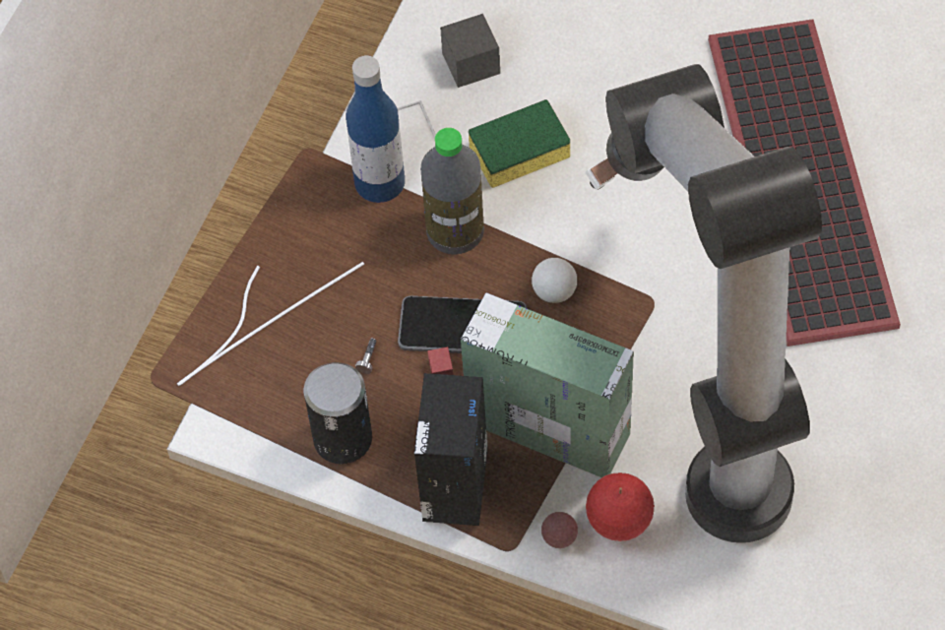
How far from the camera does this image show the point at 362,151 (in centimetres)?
290.0

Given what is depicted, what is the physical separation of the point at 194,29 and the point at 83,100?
1.061 ft

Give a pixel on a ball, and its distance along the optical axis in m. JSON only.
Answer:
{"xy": [559, 530], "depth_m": 2.732}

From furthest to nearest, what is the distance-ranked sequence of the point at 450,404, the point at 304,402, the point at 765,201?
the point at 304,402
the point at 450,404
the point at 765,201

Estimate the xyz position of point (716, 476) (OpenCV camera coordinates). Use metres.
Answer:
(0.259, 0.172, 2.708)

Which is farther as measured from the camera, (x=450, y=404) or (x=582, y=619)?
(x=582, y=619)

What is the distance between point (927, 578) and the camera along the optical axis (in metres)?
2.73

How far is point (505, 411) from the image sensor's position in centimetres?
277.2

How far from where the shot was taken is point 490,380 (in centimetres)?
272.4

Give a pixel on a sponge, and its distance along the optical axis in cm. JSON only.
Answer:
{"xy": [520, 143], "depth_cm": 298.5}

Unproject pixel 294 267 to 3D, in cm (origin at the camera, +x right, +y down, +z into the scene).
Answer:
(-20.6, -5.5, 295.0)

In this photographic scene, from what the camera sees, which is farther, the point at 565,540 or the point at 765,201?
the point at 565,540

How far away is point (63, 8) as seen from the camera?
3.02m

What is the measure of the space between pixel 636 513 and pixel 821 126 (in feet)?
1.89

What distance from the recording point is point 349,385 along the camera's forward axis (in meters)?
2.73

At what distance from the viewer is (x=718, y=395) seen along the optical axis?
8.453ft

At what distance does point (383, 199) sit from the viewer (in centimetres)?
298.5

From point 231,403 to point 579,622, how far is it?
0.74 metres

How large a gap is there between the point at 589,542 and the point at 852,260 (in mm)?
461
